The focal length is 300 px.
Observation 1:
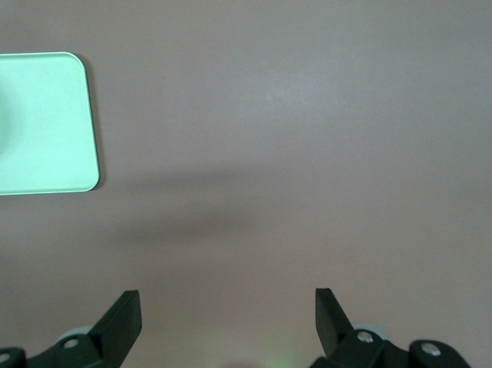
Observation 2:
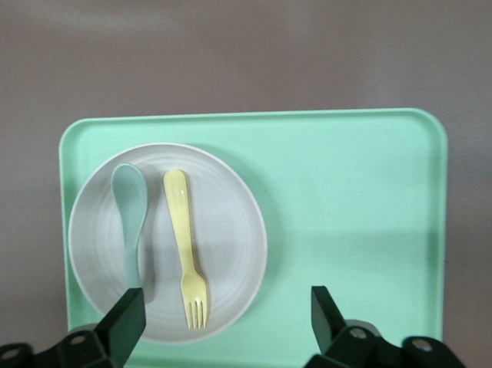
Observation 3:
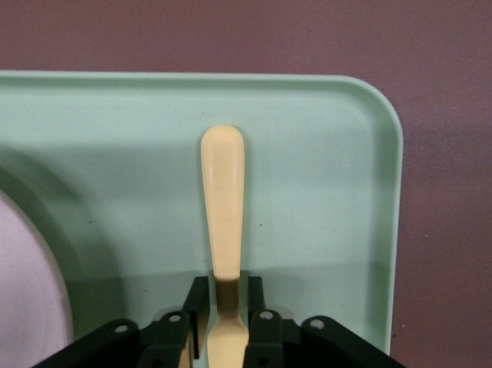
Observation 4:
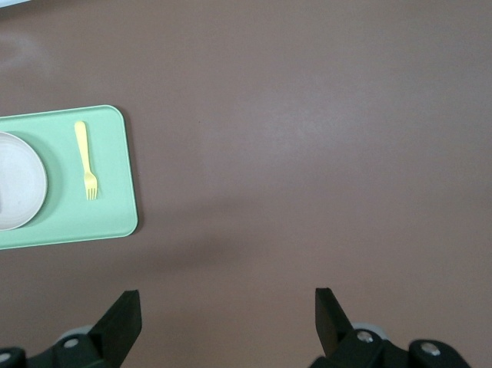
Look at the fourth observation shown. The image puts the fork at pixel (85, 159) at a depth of 59 centimetres.
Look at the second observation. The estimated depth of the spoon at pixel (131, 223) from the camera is 29 centimetres.
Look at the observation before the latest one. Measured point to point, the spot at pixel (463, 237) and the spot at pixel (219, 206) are 14 centimetres apart.
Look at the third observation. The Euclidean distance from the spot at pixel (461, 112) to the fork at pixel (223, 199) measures 14 centimetres.
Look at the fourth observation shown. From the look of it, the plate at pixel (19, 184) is 60 centimetres from the camera.
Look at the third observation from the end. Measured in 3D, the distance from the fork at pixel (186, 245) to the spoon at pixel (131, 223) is 6 centimetres.
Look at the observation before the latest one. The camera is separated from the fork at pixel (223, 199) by 15 centimetres.
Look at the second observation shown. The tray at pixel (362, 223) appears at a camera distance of 29 centimetres.
